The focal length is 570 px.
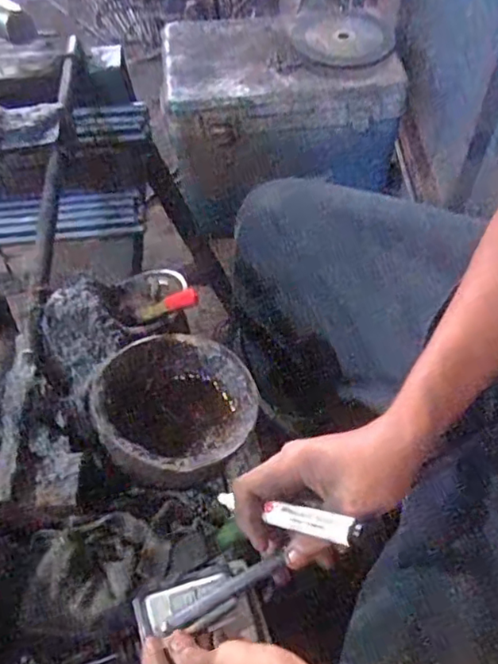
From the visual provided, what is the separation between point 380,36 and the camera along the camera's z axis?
1247 mm

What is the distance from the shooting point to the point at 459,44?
1.195 meters

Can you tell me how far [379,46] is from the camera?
1229mm

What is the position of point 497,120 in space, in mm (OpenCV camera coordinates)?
(422, -355, 981)

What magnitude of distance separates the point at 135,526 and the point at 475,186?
89.1cm

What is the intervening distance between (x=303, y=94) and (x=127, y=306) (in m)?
0.819

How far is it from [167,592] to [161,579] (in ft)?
0.044

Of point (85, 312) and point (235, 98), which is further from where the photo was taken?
point (235, 98)

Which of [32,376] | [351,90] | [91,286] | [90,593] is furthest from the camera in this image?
[351,90]

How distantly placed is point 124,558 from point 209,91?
100.8 centimetres

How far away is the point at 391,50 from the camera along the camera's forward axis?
4.014 feet

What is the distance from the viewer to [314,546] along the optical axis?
1.219 feet

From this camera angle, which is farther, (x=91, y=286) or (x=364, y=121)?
(x=364, y=121)

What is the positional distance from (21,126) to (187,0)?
1.591 metres

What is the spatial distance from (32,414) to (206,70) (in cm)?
100.0

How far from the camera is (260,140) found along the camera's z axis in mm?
1182

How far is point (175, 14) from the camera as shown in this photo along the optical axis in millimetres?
1877

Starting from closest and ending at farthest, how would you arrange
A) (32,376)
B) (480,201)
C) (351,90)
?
(32,376)
(480,201)
(351,90)

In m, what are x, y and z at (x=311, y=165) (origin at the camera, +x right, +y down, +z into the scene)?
(0.132, -0.344, 1.213)

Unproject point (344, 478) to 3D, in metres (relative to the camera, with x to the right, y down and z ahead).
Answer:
(0.062, 0.096, 0.362)

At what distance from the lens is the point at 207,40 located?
1266mm

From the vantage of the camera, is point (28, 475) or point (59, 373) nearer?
point (28, 475)

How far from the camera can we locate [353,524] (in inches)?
13.30
